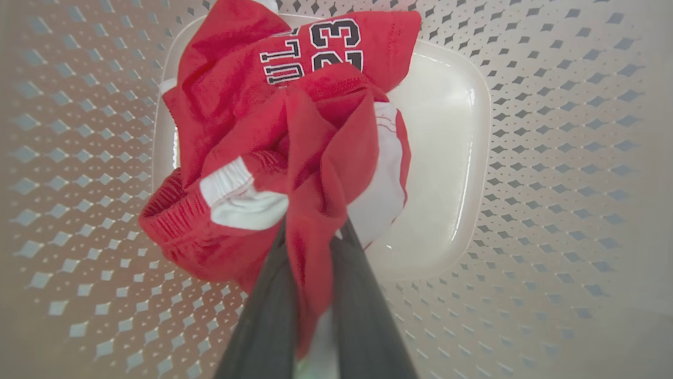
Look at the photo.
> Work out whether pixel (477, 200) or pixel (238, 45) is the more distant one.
pixel (477, 200)
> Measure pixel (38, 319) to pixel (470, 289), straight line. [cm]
about 24.9cm
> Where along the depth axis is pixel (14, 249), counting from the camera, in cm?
about 10.2cm
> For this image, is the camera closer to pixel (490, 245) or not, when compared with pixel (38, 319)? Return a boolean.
false
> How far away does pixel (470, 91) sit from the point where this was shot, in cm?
about 24.0cm
